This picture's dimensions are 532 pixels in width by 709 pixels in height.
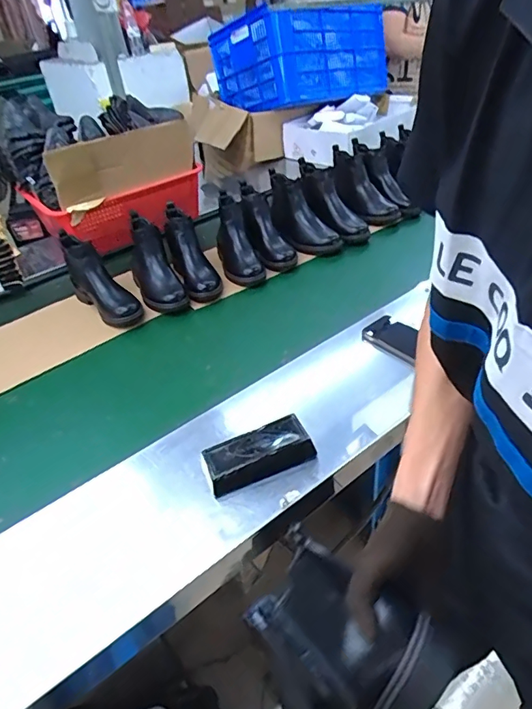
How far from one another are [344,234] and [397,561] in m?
0.923

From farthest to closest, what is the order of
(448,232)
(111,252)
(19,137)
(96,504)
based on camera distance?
(111,252), (19,137), (96,504), (448,232)

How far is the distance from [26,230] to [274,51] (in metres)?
0.948

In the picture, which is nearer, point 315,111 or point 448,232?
point 448,232

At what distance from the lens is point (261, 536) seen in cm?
61.5

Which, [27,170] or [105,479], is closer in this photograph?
[105,479]

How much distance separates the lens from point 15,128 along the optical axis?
110.8cm

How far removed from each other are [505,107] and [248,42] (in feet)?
5.170

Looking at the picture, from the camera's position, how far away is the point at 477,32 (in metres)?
0.245

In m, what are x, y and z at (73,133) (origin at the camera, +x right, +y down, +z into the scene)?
(-0.482, -0.555, 1.187)

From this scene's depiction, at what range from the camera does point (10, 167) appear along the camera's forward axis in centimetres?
122.7

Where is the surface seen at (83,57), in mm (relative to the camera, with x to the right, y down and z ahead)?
(-650, -1061, 1686)

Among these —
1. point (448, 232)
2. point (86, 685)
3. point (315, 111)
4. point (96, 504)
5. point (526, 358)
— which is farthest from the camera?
point (315, 111)

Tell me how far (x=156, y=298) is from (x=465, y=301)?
0.865 metres

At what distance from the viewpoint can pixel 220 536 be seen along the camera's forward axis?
1.999ft

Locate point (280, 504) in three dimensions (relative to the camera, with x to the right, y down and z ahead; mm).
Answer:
(19, 202, 637)

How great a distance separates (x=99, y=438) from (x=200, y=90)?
1.690 metres

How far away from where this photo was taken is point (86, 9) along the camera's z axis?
1.764m

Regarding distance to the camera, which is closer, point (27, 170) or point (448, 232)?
point (448, 232)

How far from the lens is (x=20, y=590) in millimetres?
592

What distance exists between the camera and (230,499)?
654 mm

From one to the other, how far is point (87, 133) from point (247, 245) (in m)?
0.488

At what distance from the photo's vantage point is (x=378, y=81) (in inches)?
68.04
